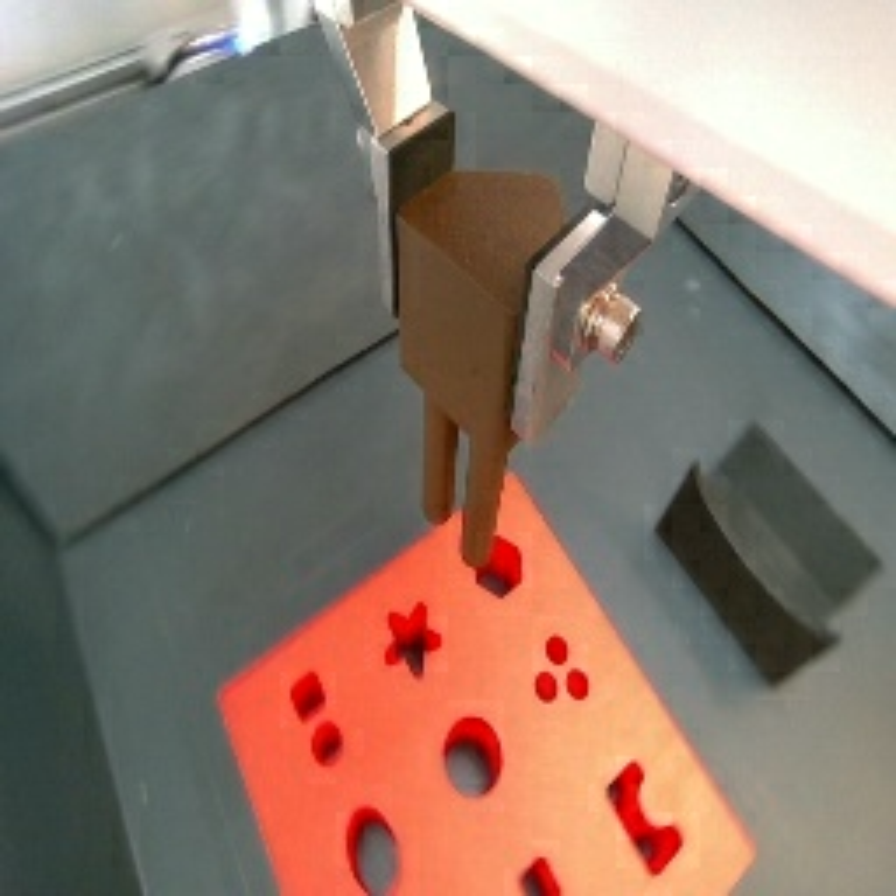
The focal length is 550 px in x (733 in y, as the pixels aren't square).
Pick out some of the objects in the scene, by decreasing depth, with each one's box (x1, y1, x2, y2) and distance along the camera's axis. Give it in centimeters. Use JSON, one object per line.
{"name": "dark gray curved block", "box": [658, 427, 878, 682], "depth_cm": 43.1}
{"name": "red board with holes", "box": [220, 480, 752, 896], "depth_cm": 32.9}

